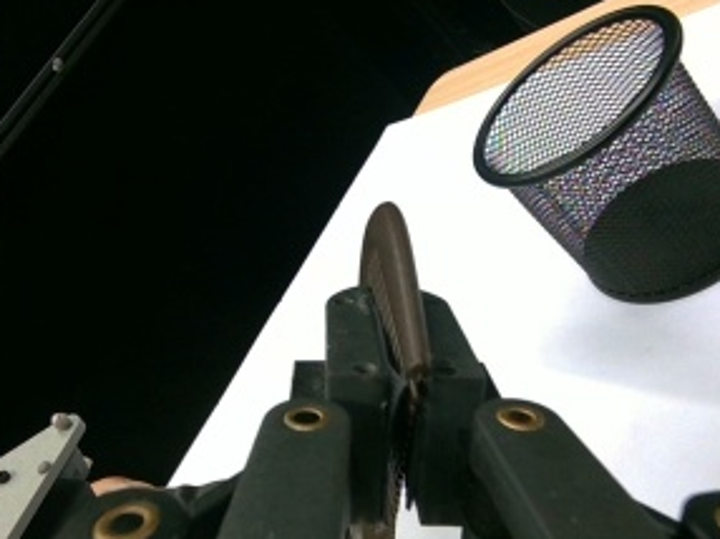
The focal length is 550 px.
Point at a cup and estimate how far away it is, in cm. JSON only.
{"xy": [620, 159], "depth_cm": 20.0}
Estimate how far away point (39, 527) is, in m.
0.18
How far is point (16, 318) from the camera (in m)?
1.06
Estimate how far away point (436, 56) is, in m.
1.46
